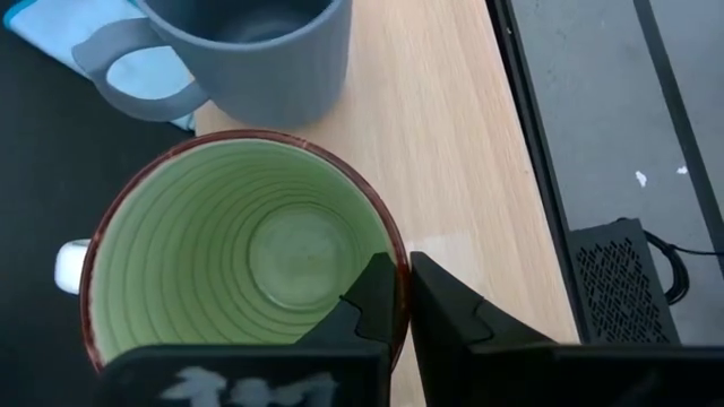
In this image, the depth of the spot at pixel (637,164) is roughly 1286 mm.
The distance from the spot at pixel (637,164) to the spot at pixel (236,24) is 1497 mm.
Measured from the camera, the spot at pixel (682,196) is 1277 mm away.
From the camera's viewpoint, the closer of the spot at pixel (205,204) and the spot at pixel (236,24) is the spot at pixel (205,204).
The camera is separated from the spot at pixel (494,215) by 223 mm.
